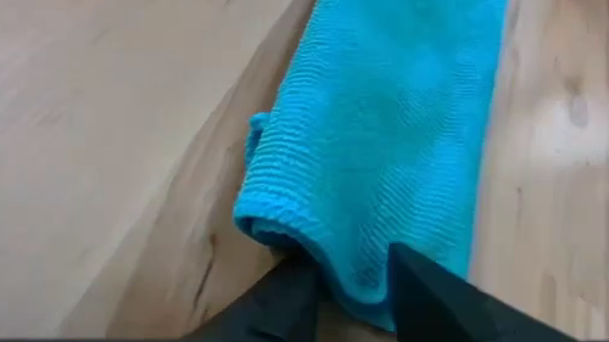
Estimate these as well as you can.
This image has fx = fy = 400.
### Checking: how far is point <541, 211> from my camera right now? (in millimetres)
Approx. 151 millimetres.

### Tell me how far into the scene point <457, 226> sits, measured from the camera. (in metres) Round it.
Approx. 0.12 metres.

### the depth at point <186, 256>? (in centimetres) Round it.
Approx. 9 centimetres.

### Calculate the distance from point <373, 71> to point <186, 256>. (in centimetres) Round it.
Approx. 8 centimetres.

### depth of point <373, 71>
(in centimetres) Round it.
Approx. 12 centimetres.

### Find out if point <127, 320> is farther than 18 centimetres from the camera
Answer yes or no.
No.

